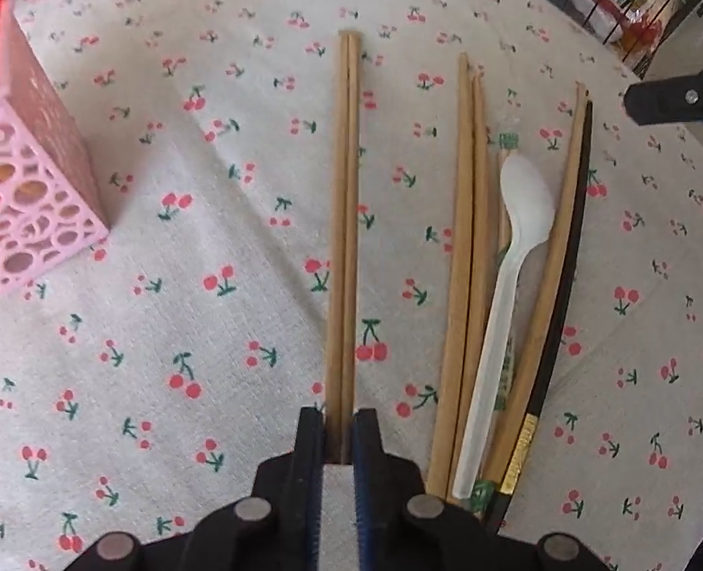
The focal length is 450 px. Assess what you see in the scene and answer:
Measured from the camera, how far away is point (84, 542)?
0.133 m

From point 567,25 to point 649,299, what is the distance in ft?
0.698

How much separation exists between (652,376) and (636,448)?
0.036 metres

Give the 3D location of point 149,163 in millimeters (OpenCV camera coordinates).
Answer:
(-97, -60, 193)

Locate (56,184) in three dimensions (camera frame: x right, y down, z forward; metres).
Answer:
(-0.106, -0.038, 0.133)

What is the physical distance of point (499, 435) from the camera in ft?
0.518

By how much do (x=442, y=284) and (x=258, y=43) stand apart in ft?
0.563

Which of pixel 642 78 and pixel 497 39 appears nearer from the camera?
pixel 497 39

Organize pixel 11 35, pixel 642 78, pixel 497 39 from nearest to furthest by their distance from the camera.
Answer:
pixel 11 35, pixel 497 39, pixel 642 78

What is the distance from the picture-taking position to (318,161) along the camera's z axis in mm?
201

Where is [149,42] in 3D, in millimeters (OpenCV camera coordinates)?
(-121, -150, 221)

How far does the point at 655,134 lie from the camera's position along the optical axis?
0.231m

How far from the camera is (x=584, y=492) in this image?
154mm

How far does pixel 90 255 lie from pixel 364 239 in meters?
0.123

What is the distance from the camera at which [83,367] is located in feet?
0.518

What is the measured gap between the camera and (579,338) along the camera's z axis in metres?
0.179

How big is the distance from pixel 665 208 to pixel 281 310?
0.731 ft

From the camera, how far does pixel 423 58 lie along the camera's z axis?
0.764 ft

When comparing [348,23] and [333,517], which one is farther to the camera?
[348,23]

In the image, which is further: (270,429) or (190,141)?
(190,141)

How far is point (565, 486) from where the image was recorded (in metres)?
0.155

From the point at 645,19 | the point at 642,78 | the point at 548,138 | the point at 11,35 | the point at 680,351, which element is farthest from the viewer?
the point at 642,78

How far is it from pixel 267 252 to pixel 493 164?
0.120m
